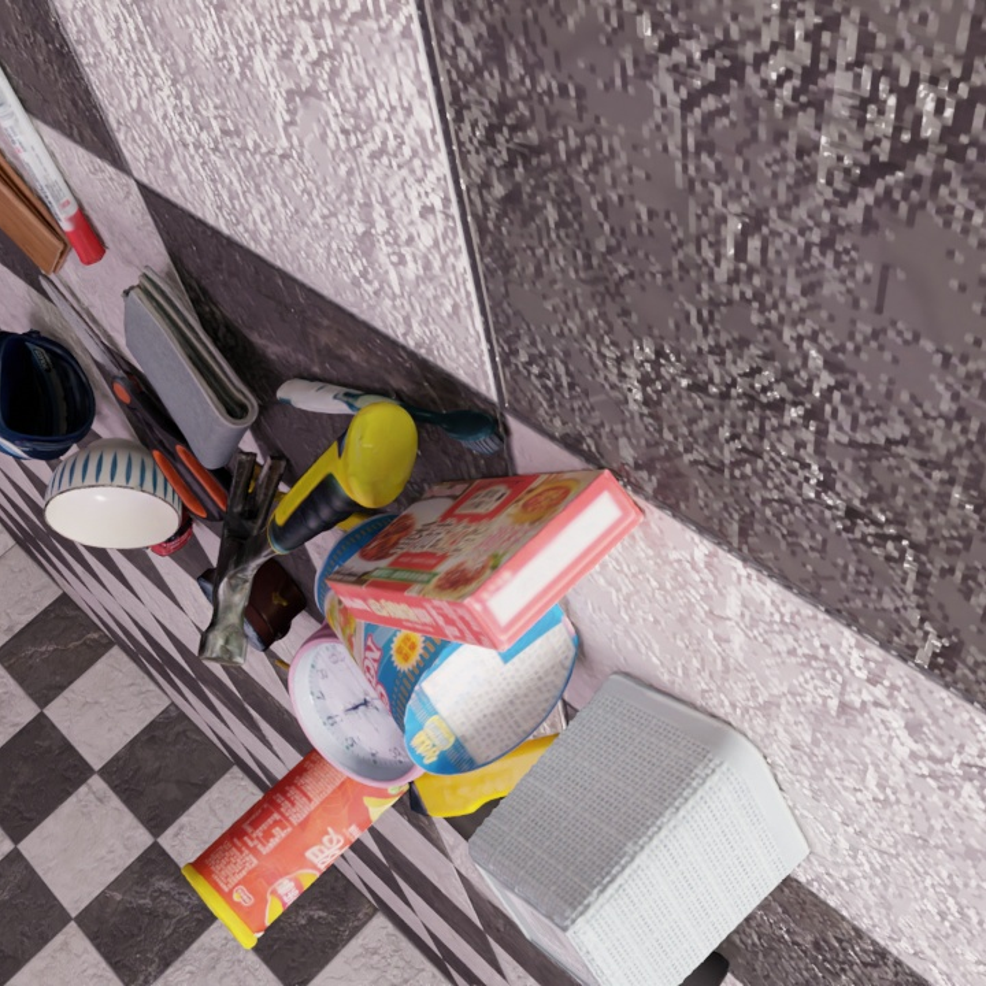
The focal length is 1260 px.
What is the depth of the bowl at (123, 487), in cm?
107.8
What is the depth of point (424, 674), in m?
0.57
